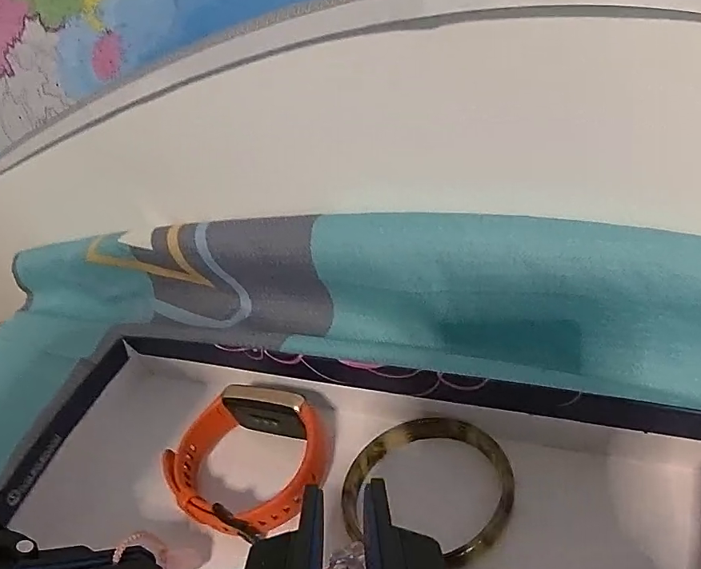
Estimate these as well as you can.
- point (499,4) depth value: 0.163 m
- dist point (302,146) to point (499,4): 0.126 m
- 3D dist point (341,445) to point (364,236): 0.107 m
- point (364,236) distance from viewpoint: 0.248 m
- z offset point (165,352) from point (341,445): 0.063 m
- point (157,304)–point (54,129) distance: 0.173 m
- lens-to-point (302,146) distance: 0.251 m
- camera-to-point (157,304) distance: 0.368 m
